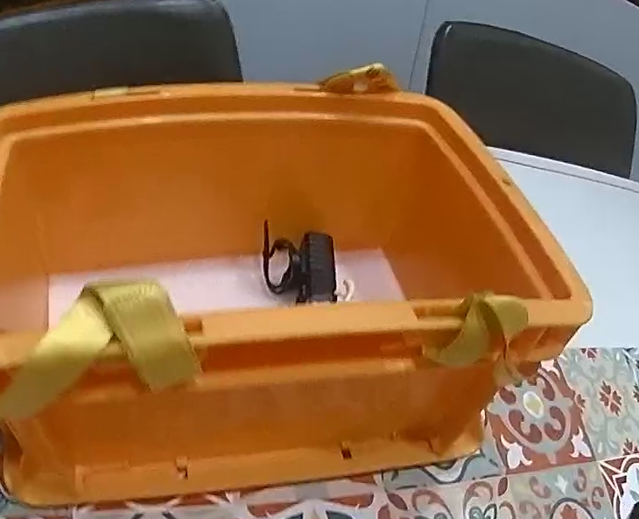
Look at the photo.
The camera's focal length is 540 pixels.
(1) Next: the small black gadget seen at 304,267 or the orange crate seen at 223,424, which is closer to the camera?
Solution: the orange crate
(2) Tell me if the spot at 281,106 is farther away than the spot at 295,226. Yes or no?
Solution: no
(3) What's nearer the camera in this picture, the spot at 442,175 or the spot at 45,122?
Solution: the spot at 45,122
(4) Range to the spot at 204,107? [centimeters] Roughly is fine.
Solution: 31 centimeters
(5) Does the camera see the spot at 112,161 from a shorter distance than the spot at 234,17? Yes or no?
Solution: yes
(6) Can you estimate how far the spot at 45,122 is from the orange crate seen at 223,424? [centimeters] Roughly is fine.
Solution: 20 centimeters
